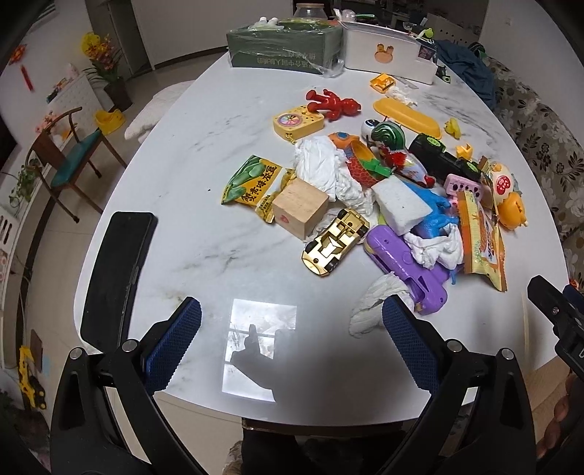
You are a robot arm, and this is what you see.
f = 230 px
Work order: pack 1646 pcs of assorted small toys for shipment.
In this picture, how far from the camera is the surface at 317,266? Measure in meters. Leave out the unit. 0.181
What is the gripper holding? Nothing.
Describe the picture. A pile of small toys, wrappers and crumpled tissues sits on a white table with rounded corners, with a flat black object to the left and black robot fingers in the foreground.
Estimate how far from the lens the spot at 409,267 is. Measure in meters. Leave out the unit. 0.163
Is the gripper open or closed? It's open.
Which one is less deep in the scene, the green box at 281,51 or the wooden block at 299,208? wooden block
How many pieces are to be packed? The work order calls for 1646 pcs.
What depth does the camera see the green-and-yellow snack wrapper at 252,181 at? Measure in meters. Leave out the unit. 0.216
